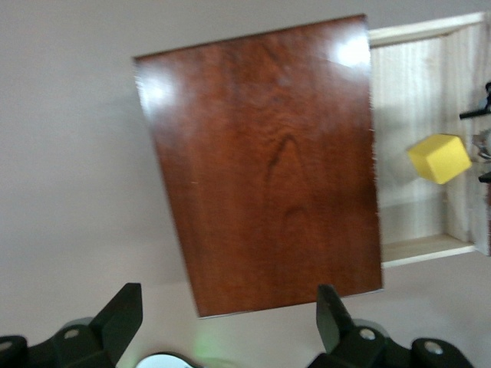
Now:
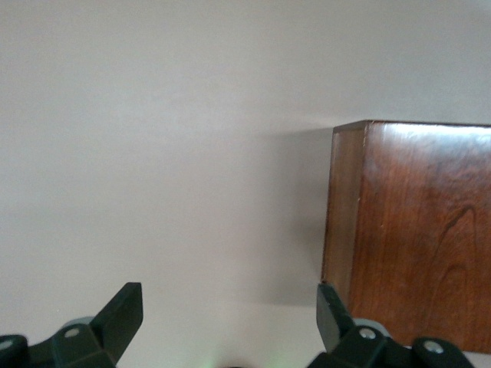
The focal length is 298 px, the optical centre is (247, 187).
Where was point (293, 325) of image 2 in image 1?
hidden
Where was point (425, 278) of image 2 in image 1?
[263, 231]
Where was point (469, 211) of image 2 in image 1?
[289, 141]
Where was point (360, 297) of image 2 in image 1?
[199, 268]
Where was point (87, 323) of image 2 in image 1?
on the gripper
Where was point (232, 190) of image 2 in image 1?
[90, 174]
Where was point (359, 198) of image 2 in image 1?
[157, 156]
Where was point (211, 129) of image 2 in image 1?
[42, 111]
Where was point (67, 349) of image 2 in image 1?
on the gripper
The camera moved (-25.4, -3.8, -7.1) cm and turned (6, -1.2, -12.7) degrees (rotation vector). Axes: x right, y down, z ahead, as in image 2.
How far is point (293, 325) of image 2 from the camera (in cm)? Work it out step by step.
Same point in image 1: hidden, so can't triangulate
Estimated depth ≈ 68.9 cm
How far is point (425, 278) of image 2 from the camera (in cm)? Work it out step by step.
Same point in image 1: (263, 231)
Lens distortion: small
Without the rotation = (263, 231) rotated by (-6, 1.2, 12.7) degrees = (256, 267)
Disparity in x = 256 − 425 = -169 px
Pixels from centre = 256 − 247 = 9 px
Depth = (focal length × move right − pixels from centre × move ahead) / disparity = (298 × (-25.4) − 9 × (-7.1)) / (-169) = (-7569.2 − (-63.9)) / (-169) = -7505.3 / (-169) = 44.4 cm
